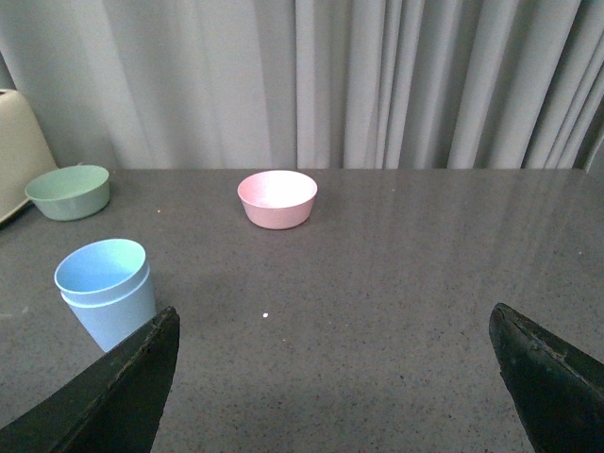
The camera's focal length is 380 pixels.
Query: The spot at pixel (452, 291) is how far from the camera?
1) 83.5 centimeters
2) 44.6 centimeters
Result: 2
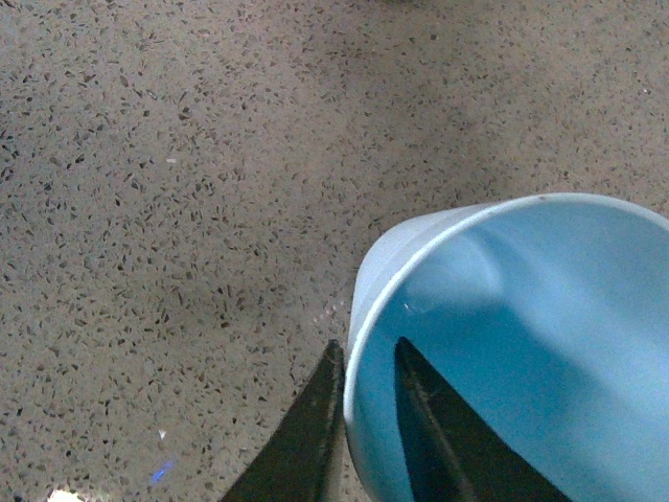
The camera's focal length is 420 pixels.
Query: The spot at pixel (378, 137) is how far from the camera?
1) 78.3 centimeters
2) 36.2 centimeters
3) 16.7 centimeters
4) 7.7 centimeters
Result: 3
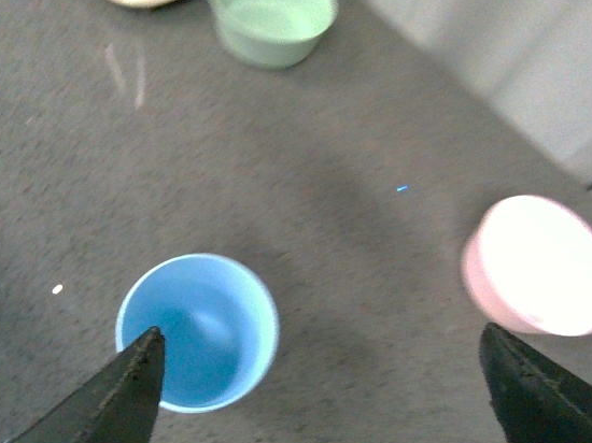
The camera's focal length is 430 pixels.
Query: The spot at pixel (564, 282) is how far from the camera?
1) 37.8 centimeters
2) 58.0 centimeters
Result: 1
